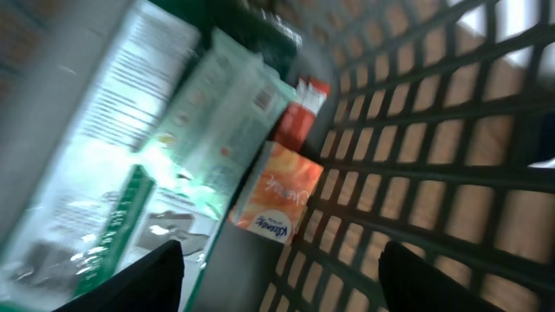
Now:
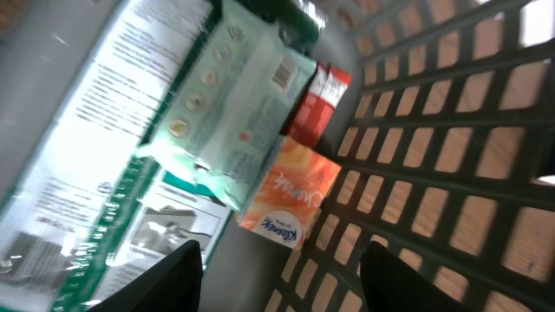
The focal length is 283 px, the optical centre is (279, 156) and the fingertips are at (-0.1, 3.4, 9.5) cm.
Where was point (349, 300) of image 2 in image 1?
[333, 283]
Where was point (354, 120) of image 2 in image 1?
[333, 124]
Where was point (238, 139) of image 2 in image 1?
[219, 154]
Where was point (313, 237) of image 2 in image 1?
[301, 231]
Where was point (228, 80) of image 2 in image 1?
[213, 101]
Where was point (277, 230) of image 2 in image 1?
[269, 227]
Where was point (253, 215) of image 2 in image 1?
[248, 215]
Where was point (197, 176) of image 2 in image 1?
[179, 186]
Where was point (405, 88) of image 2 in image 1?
[373, 94]
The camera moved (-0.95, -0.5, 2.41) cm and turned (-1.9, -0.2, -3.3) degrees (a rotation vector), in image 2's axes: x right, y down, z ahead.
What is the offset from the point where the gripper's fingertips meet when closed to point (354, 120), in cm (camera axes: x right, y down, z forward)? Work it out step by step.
In image 1: (333, 124)
Lens distortion: small
With the camera's turn undone = (333, 124) rotated by (1.9, 0.2, 3.3) degrees = (336, 118)
Shift in x = 336 - 354 = -18 px
Pixels from centre = 336 - 279 = 57 px
Depth = (focal length · move right - pixels from centre · move ahead) / shift = (283 · (-0.95) - 57 · 2.41) / (-18) = (-268.85 - 137.37) / (-18) = -406.22 / (-18) = 22.6 cm
Right of the camera = (x - centre x) · depth / focal length = (354 - 279) · 22.6 / 283 = 6.0 cm
Down from the camera = (y - centre y) · depth / focal length = (120 - 156) · 22.6 / 283 = -2.9 cm
Offset = (right, down, depth) - fingertips = (6.0, -2.9, 22.6) - (-0.1, 3.4, 9.5) = (6.1, -6.3, 13.1) cm
Between the fingers? no
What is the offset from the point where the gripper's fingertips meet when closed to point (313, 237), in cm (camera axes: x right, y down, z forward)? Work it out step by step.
In image 1: (301, 231)
Lens distortion: small
With the camera's turn undone = (301, 231) rotated by (1.9, 0.2, 3.3) degrees = (298, 222)
Shift in x = 298 - 313 = -15 px
Pixels from centre = 298 - 279 = 19 px
Depth = (focal length · move right - pixels from centre · move ahead) / shift = (283 · (-0.95) - 19 · 2.41) / (-15) = (-268.85 - 45.79) / (-15) = -314.64 / (-15) = 21.0 cm
Right of the camera = (x - centre x) · depth / focal length = (313 - 279) · 21.0 / 283 = 2.5 cm
Down from the camera = (y - centre y) · depth / focal length = (237 - 156) · 21.0 / 283 = 6.0 cm
Offset = (right, down, depth) - fingertips = (2.5, 6.0, 21.0) - (-0.1, 3.4, 9.5) = (2.6, 2.6, 11.5) cm
Between the fingers? no
